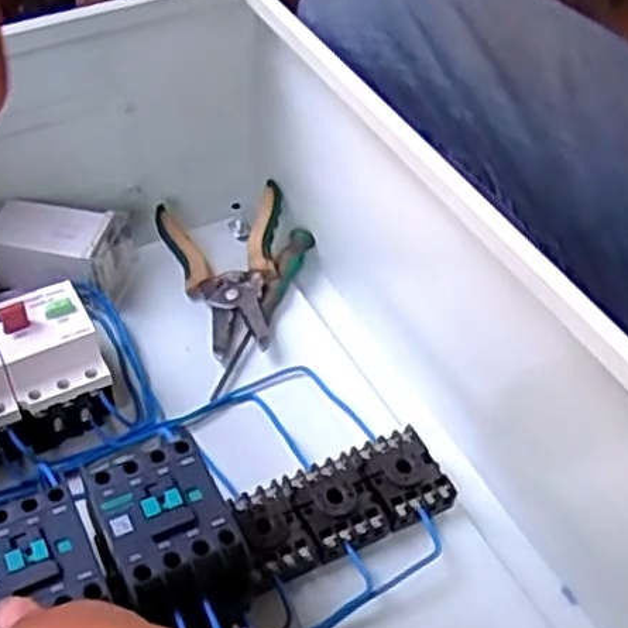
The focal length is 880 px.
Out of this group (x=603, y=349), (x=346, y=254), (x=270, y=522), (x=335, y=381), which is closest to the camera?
(x=603, y=349)

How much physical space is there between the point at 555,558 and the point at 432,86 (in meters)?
0.280

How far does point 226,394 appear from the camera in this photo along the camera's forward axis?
1.856ft

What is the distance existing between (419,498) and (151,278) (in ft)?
0.836

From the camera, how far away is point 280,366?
585 millimetres

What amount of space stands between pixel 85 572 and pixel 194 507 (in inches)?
2.22

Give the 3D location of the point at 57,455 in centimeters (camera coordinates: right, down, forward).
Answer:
(-15.7, 8.6, 52.9)

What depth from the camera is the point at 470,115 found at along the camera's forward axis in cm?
51.6

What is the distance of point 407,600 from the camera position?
486 mm

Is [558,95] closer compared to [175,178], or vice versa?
[558,95]

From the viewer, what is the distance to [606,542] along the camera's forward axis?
51.6cm

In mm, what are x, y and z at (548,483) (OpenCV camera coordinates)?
(139, 101, 546)

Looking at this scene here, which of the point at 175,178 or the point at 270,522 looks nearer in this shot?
the point at 270,522

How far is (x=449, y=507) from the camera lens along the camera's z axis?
521mm

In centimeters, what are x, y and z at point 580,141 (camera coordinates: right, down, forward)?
(15.2, -9.9, 52.0)

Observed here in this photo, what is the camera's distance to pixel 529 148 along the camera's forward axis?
1.686 ft

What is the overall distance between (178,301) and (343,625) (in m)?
0.259

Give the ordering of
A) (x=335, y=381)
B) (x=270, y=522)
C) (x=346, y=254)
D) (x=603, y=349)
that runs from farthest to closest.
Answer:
(x=346, y=254) > (x=335, y=381) > (x=270, y=522) > (x=603, y=349)

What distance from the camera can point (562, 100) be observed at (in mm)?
523

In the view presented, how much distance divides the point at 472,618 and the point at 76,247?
33.3 centimetres

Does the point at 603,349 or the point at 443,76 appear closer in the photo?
the point at 603,349

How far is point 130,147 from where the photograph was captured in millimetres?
651

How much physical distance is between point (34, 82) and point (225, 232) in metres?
0.185
